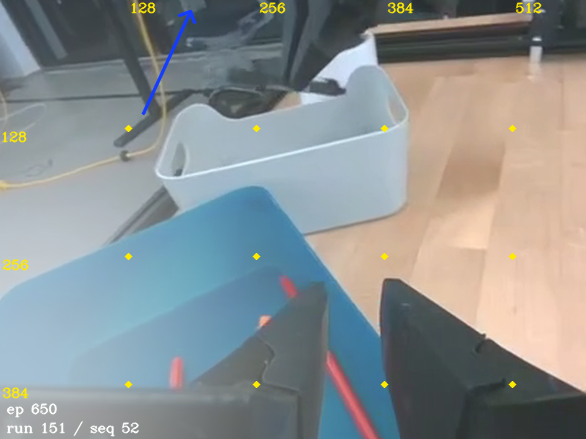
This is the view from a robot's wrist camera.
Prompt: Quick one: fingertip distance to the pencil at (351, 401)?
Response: 15.6 centimetres.

